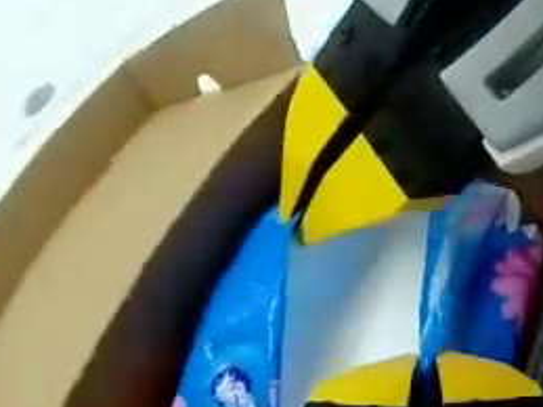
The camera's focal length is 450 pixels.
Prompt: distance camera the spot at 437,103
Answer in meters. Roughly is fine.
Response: 0.09 meters

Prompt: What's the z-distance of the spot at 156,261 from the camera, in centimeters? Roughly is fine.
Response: 13 centimeters

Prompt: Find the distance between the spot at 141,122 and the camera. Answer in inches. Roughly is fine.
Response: 11 inches

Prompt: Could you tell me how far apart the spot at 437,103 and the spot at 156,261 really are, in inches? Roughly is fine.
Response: 4 inches

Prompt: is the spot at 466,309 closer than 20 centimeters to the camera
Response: Yes

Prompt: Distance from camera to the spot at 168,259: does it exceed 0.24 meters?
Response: No

